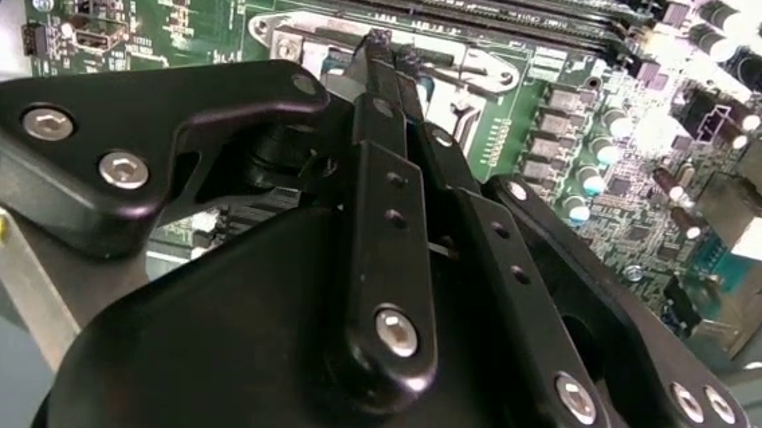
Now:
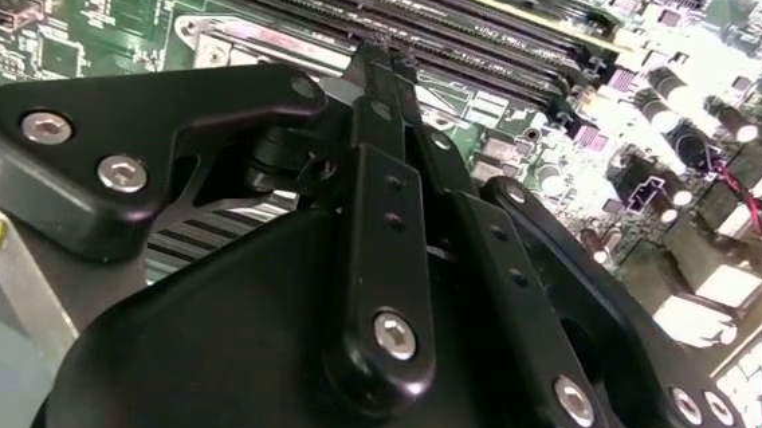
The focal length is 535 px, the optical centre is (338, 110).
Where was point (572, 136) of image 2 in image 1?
[634, 75]
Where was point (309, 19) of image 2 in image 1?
[371, 2]
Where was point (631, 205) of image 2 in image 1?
[700, 137]
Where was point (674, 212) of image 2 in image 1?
[744, 138]
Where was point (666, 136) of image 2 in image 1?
[725, 65]
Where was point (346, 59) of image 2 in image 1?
[410, 35]
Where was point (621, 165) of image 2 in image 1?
[685, 101]
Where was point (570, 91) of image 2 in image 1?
[627, 33]
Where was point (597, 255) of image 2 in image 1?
[673, 192]
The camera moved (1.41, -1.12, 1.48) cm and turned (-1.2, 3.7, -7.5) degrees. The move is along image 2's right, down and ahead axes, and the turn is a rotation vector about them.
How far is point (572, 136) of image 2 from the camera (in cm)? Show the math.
In image 1: (634, 75)
Lens distortion: small
With the camera's turn undone = (634, 75) rotated by (1.2, -3.7, 7.5) degrees = (593, 101)
Parallax in y = 101 - 136 = -35 px
Pixels from centre = 101 - 110 = -9 px
Depth = (focal length * move down - pixels from centre * move ahead) / parallax = (535 * (-1.12) - (-9) * 1.48) / (-35) = (-599.2 - (-13.32)) / (-35) = -585.88 / (-35) = 16.7 cm
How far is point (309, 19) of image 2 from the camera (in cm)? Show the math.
In image 1: (371, 2)
Lens distortion: small
With the camera's turn undone = (371, 2) rotated by (1.2, -3.7, 7.5) degrees = (351, -6)
Parallax in x = 351 - 309 = 42 px
Pixels from centre = 351 - 338 = 13 px
Depth = (focal length * move right - pixels from centre * move ahead) / parallax = (535 * 1.41 - 13 * 1.48) / 42 = (754.35 - 19.24) / 42 = 735.11 / 42 = 17.5 cm
